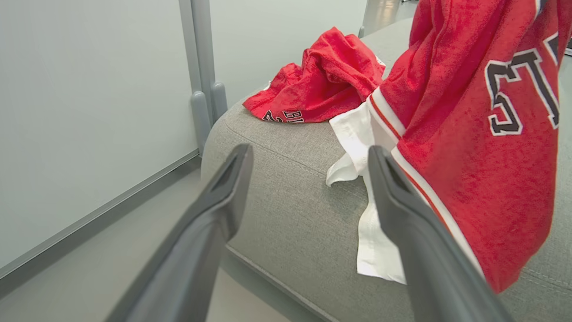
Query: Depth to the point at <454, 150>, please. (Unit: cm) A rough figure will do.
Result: About 23 cm.
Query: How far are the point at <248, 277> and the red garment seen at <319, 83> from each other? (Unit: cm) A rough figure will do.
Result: About 42 cm.
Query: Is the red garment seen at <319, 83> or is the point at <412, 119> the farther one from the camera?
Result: The red garment seen at <319, 83>.
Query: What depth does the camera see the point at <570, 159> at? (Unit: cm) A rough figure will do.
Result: About 35 cm.
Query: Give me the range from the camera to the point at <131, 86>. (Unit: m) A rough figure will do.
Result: About 0.56 m.
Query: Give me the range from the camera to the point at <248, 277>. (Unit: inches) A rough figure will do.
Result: About 23 in.
